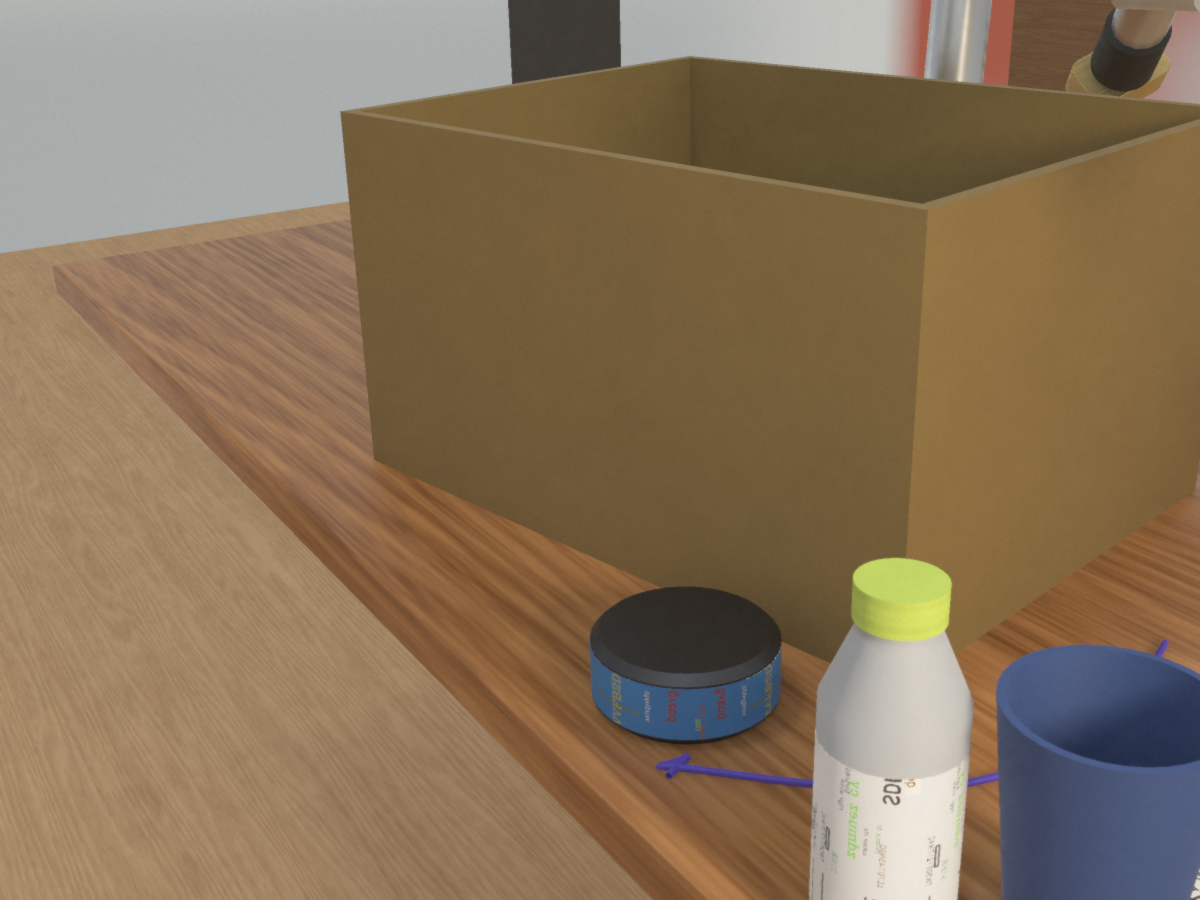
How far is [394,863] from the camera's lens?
1.751 metres

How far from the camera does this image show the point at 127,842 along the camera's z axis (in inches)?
71.03

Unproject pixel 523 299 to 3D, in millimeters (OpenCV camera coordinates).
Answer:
(-41, -80, 741)

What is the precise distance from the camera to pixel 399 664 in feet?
7.188

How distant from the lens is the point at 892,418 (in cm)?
58.7

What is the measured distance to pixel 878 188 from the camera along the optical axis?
911 millimetres

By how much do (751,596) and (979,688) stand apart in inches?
4.53

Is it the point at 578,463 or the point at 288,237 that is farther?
the point at 288,237

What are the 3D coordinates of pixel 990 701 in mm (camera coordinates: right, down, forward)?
(173, 112, 622)

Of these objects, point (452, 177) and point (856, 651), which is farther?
point (452, 177)

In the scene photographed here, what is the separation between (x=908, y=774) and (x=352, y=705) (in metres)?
1.740

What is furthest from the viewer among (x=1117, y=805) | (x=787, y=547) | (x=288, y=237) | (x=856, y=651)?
(x=288, y=237)

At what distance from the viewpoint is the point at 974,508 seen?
63.6 centimetres

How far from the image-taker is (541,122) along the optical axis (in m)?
0.913

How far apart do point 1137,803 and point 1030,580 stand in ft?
0.991

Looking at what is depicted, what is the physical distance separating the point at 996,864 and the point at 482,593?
30.4 cm

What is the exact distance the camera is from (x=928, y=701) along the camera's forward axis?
42.9 centimetres
